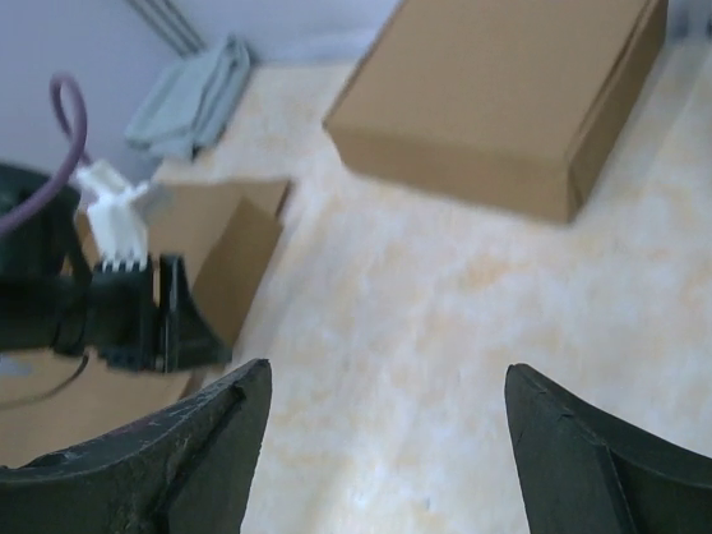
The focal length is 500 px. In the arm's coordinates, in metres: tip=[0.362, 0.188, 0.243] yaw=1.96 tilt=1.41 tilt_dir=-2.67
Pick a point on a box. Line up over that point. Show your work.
Box: at (493, 102)
Spot straight below the gripper: (537, 495)
Offset right in the image ≈ 0.019 m (measured parallel to the ground, though from here the point appears left of the landing spot)
Offset up in the image ≈ 0.292 m
Image right, in the arm's axes = (cos(yaw), sin(yaw)) = (cos(1.96), sin(1.96)) = (-0.379, 0.925)
Image up, in the arm's axes = (-sin(yaw), cos(yaw)) = (-0.925, -0.379)
Move = offset right * image right + offset up * image up = 0.019 * (-0.379, 0.925) + 0.292 * (-0.925, -0.379) = (-0.277, -0.093) m
Goal = tip + move = (0.362, 0.188) + (-0.277, -0.093) = (0.085, 0.095) m
Length of the move = sqrt((-0.277)^2 + (-0.093)^2) = 0.292 m
Already lined up (within 0.02 m)? 0.292 >= 0.02, so no
